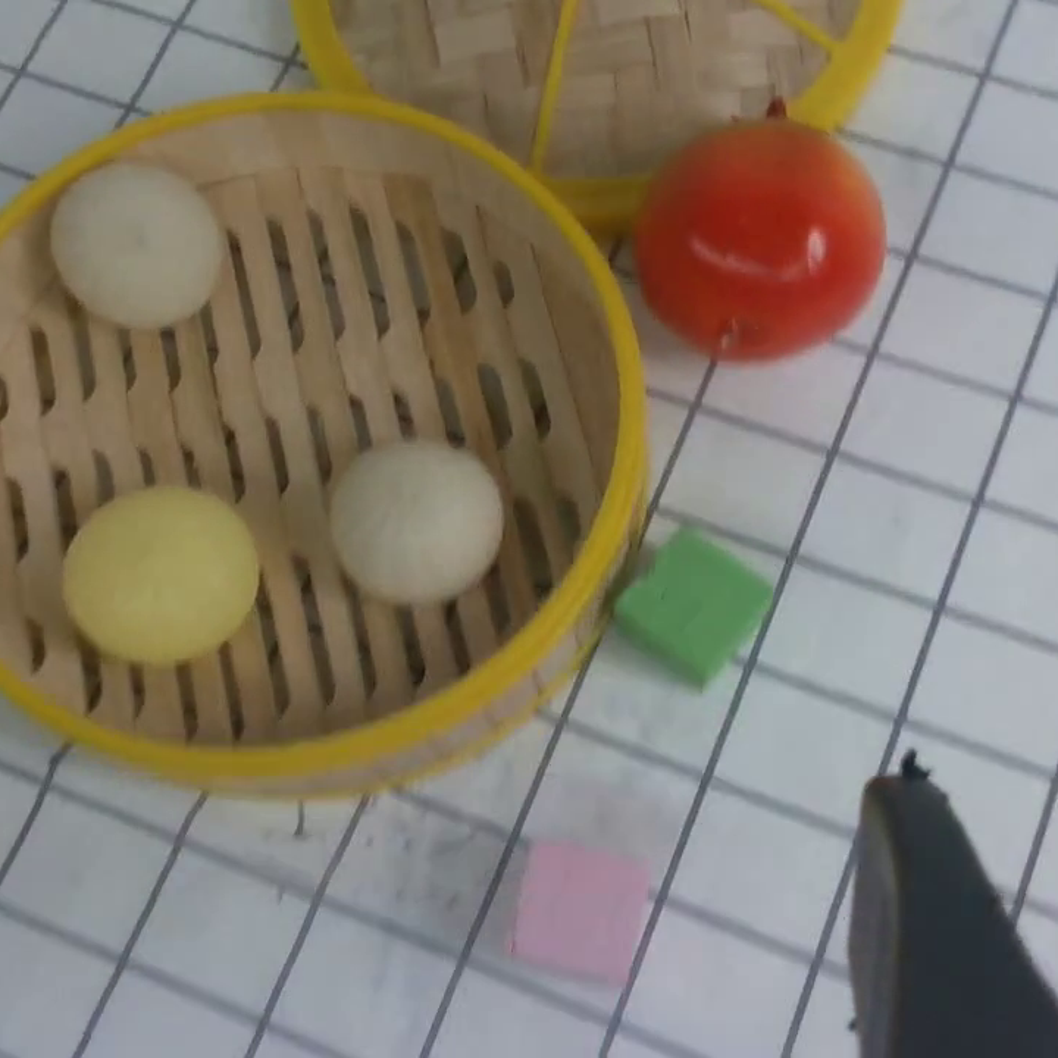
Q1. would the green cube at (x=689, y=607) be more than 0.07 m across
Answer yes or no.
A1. no

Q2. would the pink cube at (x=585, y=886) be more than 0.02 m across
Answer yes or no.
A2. yes

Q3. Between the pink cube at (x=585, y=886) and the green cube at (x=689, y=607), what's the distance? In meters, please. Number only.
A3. 0.087

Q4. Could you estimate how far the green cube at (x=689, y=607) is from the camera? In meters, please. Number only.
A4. 0.397

